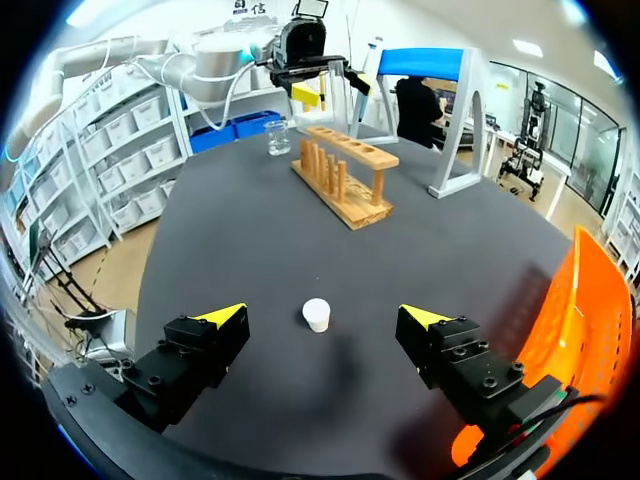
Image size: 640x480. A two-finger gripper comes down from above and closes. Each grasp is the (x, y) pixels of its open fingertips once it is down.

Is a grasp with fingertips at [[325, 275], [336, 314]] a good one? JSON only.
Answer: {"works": false, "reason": "finger_hits_object"}

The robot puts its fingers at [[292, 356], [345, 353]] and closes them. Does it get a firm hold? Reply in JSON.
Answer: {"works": false, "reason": "misses"}

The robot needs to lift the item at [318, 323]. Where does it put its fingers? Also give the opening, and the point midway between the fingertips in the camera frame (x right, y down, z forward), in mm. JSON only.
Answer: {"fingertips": [[294, 322], [342, 319]], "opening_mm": 41, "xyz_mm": [-5, 75, 168]}

